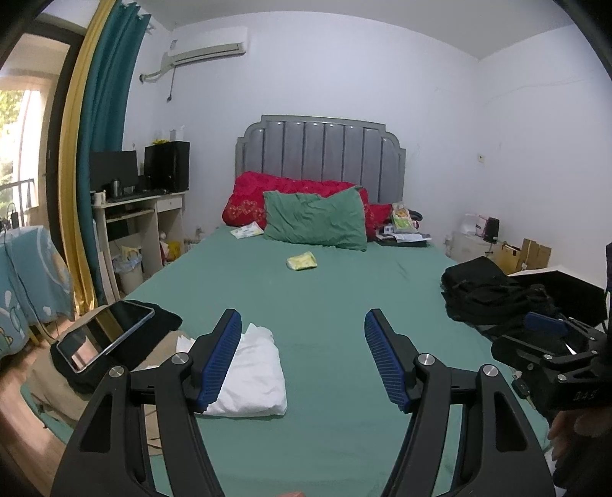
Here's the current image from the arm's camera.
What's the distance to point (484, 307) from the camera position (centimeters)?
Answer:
Roughly 52.6 centimeters
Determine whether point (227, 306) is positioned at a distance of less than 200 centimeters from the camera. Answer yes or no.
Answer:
Yes
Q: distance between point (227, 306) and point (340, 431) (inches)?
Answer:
Roughly 18.6 inches
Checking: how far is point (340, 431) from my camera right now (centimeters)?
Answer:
Roughly 29.9 centimeters
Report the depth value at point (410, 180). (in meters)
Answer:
Roughly 1.826 meters
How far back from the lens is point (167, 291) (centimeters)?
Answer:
Roughly 69.4 centimeters
